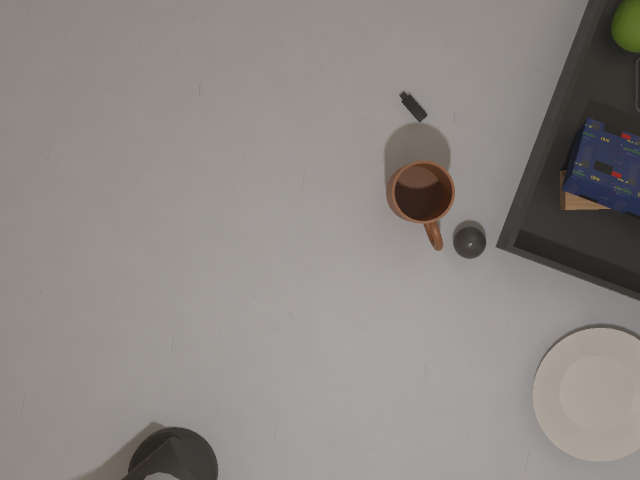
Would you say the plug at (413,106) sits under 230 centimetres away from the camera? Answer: Yes.
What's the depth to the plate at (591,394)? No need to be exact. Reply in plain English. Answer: 134 centimetres or so.
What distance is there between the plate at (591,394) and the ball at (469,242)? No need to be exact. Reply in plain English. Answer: About 25 centimetres.
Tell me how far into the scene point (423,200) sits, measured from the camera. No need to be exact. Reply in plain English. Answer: Somewhere near 133 centimetres.
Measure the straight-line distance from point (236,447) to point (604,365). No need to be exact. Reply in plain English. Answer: Around 46 centimetres.
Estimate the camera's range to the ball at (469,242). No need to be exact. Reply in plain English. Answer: It's about 130 centimetres away.
